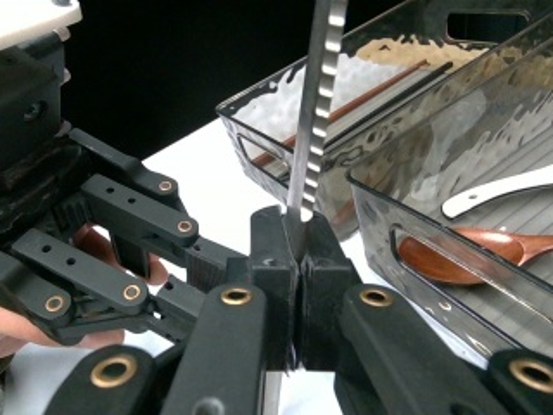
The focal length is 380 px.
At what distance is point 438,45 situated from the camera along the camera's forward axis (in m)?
0.425

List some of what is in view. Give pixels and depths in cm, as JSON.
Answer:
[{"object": "slim steel knife", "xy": [317, 95], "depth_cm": 7.5}]

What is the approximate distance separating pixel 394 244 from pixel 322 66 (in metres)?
0.154

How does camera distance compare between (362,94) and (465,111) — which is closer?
(465,111)

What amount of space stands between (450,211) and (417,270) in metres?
0.075

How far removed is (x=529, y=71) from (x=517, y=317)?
16.5 centimetres

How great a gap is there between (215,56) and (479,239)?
0.558 m

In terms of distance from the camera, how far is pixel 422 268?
0.732ft

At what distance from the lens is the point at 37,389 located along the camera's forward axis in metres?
0.256

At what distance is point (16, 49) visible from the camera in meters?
0.121

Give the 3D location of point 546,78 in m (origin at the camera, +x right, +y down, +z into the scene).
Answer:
(0.189, -0.091, 0.279)

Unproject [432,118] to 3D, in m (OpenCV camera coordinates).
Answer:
(0.094, -0.054, 0.234)

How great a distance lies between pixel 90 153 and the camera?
152 mm

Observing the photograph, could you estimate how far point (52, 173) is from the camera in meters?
0.137

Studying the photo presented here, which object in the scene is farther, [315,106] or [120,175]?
[120,175]

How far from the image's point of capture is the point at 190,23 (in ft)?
1.979

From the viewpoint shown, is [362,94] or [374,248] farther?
[362,94]

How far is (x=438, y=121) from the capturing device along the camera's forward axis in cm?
23.9
